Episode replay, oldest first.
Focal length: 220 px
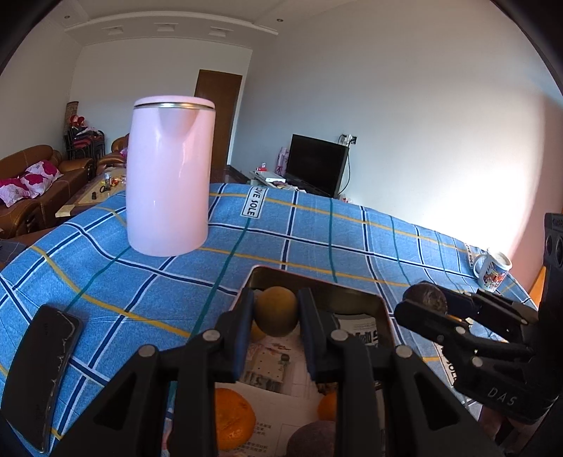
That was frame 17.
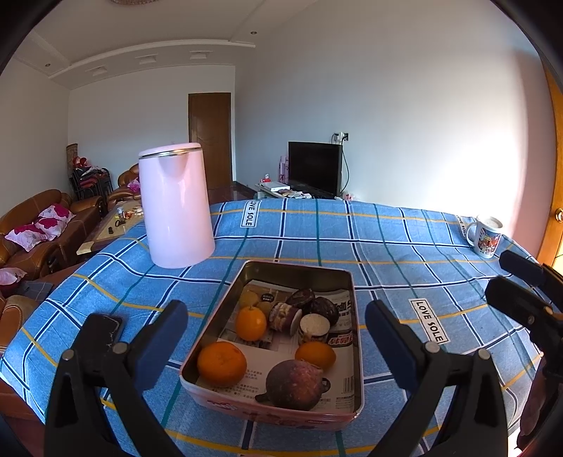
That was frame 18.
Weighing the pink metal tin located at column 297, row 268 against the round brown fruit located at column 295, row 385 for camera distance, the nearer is the round brown fruit.
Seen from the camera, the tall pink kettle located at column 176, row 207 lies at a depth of 32.9 cm.
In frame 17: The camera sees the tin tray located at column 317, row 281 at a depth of 22.2 cm.
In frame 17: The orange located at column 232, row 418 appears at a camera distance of 9.4 cm.
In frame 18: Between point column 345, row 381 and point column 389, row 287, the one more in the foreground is point column 345, row 381.
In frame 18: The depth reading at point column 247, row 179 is 389.6 cm.
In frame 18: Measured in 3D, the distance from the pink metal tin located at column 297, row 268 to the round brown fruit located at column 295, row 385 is 17.4 cm.
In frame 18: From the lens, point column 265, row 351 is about 21.5 cm away.
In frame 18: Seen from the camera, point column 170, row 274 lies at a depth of 34.1 cm.
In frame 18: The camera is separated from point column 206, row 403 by 14.0 cm.
